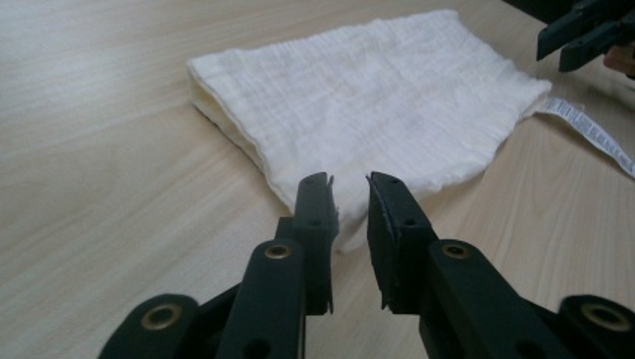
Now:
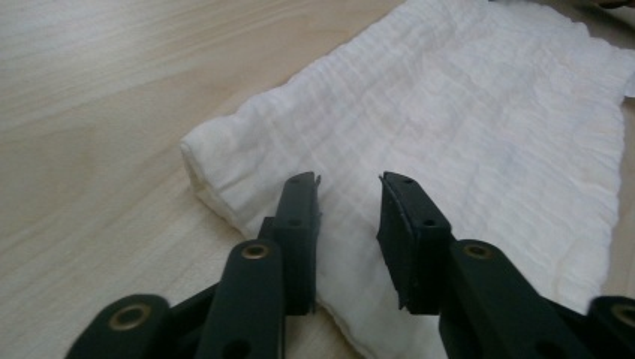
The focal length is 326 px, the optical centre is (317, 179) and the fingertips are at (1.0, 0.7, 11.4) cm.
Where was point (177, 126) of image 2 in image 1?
[183, 144]
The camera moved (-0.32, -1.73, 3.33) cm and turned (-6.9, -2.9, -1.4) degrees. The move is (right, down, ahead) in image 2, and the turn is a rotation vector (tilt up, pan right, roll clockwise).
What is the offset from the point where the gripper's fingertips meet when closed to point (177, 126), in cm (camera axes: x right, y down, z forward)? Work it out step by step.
Match in image 1: (183, 144)
Lens distortion: small
Without the rotation = (183, 144) rotated by (6.9, 2.9, 1.4) degrees = (201, 102)
Parallax in x = 201 - 177 = 24 px
Pixels from centre = 201 - 317 = -116 px
Depth = (focal length × move right - pixels from centre × move ahead) / parallax = (326 × (-0.32) - (-116) × 3.33) / 24 = (-104.32 - (-386.28)) / 24 = 281.96 / 24 = 11.7 cm
Right of the camera = (x - centre x) × depth / focal length = (177 - 317) × 11.7 / 326 = -5.0 cm
Down from the camera = (y - centre y) × depth / focal length = (126 - 179) × 11.7 / 326 = -1.9 cm
From the fingertips = (right, down, depth) - fingertips = (-5.0, -1.9, 11.7) - (1.0, 0.7, 11.4) = (-6.0, -2.6, 0.3) cm
Between the fingers? no
